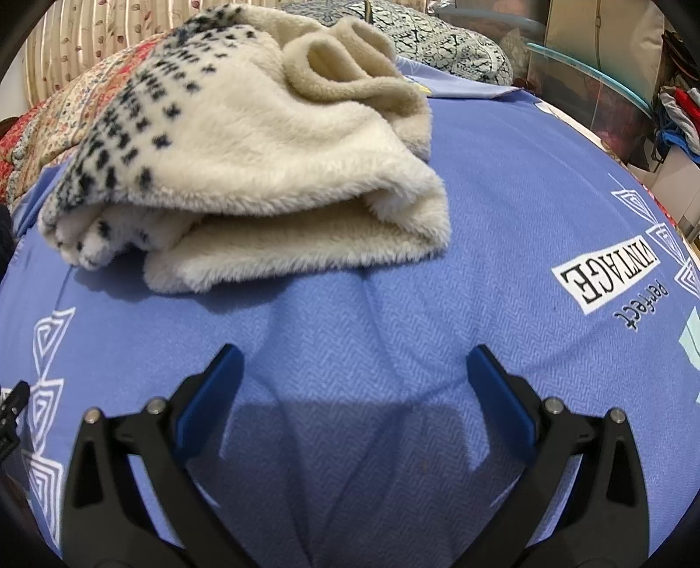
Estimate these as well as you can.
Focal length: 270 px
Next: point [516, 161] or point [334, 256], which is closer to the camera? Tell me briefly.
Point [334, 256], by the look of it.
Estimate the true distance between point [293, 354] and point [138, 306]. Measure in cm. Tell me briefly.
10.5 cm
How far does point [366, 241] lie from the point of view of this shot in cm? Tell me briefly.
Point [366, 241] sits about 11.9 cm away.
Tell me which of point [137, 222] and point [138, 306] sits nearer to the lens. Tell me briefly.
Going with point [137, 222].
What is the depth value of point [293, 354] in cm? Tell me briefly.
9.9 cm.
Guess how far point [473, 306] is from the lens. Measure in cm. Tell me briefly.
Maybe 10.9 cm.
